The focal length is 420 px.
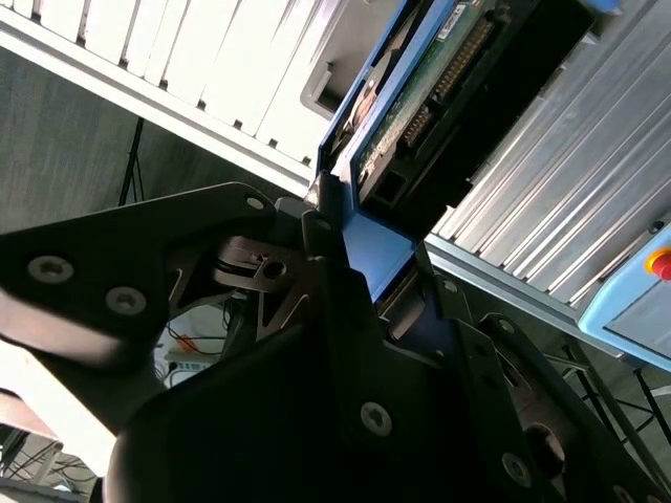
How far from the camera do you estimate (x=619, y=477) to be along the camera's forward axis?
8.7cm

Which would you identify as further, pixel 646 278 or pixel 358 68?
pixel 646 278

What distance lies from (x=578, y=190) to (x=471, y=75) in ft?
1.42

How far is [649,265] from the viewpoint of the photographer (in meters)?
0.47

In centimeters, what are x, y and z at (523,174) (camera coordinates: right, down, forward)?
(20.9, -8.2, 45.5)

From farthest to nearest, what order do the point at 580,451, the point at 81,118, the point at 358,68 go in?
the point at 81,118, the point at 358,68, the point at 580,451

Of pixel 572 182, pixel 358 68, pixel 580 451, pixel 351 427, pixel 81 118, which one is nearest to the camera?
pixel 351 427

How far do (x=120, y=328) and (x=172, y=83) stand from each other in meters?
0.40

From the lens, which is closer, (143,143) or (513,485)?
(513,485)

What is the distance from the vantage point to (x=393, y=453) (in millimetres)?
65

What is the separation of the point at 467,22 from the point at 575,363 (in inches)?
69.01

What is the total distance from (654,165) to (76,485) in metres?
2.71

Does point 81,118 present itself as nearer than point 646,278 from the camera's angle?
No

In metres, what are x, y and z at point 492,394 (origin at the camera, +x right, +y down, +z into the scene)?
(0.032, 0.030, 0.084)

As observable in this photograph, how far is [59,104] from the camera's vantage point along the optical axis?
3.906 feet

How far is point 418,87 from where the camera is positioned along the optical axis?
0.418 ft

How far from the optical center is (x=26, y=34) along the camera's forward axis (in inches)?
15.08

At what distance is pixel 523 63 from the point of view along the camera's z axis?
0.338 feet

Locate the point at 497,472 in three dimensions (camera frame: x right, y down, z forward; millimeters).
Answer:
(27, 37, 68)

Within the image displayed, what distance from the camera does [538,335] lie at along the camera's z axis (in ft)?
5.36

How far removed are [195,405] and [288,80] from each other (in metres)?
0.39

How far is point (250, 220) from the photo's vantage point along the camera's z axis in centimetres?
10.3

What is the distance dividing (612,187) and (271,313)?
492 mm
